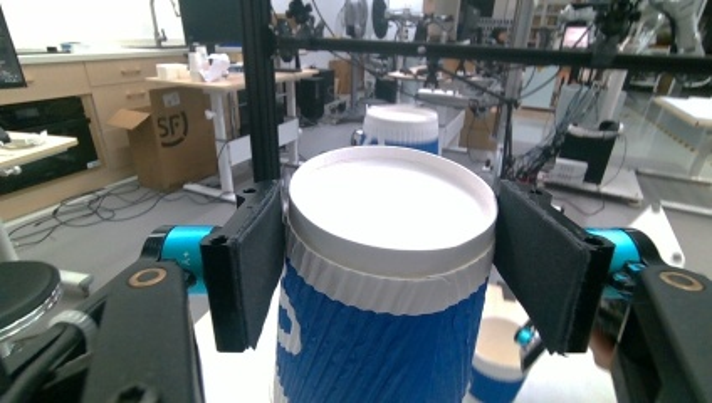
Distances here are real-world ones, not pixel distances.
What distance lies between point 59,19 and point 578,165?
3.61m

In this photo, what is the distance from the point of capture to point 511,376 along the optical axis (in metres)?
0.38

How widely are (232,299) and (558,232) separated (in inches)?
2.67

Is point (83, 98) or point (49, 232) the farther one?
point (83, 98)

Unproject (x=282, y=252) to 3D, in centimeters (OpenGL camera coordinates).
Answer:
(-2.0, -1.4, -9.9)

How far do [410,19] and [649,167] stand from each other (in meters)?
2.99

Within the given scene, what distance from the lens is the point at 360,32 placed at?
4.29 meters

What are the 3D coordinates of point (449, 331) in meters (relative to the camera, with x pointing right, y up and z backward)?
(0.022, -0.031, -0.085)

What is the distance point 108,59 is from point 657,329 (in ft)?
9.67

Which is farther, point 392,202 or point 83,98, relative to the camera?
point 83,98

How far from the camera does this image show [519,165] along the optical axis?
2.85 m

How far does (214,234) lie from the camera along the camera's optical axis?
0.07m

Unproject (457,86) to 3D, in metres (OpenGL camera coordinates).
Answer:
(0.438, 0.495, -1.572)

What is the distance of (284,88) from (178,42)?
105.3 cm

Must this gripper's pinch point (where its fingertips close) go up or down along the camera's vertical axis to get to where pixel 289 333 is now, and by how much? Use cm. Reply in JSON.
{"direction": "down", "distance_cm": 2.8}

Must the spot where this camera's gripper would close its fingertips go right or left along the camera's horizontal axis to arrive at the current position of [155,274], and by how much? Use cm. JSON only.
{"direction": "left", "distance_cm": 4.7}

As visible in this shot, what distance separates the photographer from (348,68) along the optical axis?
4611mm

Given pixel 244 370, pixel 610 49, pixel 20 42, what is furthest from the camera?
pixel 20 42

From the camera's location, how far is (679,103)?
104.95 inches

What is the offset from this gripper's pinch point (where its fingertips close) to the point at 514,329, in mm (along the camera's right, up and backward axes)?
(176, -144, -311)

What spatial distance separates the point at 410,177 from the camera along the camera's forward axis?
4.54 inches

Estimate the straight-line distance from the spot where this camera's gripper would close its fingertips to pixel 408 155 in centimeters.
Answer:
3.1

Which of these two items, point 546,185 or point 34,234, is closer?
point 34,234

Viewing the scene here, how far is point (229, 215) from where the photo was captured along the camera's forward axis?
2139mm

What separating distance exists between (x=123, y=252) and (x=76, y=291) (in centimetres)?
32.6

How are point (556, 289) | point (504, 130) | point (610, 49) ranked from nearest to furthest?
point (556, 289), point (610, 49), point (504, 130)

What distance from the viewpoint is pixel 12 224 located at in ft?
6.49
